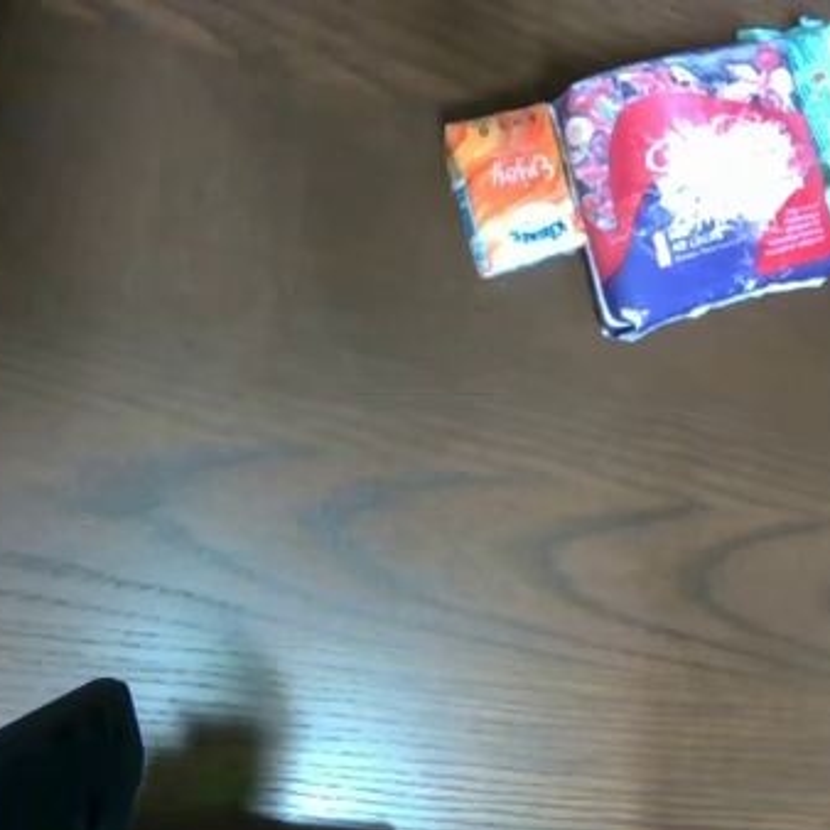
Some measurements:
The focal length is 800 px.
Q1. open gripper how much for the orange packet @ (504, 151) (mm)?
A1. About 54 mm.

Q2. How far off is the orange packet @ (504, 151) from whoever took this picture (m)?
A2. About 0.385 m.

